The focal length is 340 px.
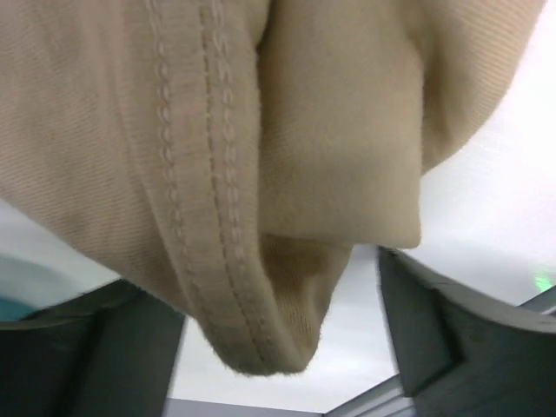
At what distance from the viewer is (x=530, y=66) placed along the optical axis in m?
0.087

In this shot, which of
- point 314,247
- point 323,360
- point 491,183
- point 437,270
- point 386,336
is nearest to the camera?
point 314,247

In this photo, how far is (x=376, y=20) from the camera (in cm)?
6.9

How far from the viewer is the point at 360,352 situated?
0.766 ft

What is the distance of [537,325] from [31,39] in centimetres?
12.0

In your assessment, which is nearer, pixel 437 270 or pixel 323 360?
pixel 437 270

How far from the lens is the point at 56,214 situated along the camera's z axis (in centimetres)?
7.9

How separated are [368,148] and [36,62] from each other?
7.8 centimetres

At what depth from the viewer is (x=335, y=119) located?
0.073 metres

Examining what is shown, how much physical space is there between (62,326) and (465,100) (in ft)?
0.320

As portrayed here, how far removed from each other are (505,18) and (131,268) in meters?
0.098

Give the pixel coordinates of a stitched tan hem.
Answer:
(218, 261)

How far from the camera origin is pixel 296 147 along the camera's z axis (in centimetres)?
7.3

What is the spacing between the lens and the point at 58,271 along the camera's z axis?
16.0cm

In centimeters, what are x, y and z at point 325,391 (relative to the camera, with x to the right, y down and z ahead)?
(3.9, 16.4, 30.3)

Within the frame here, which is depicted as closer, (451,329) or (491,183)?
(451,329)

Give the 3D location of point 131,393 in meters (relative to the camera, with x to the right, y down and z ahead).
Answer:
(-0.040, 0.050, 0.090)

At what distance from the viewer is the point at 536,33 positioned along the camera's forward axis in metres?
0.081
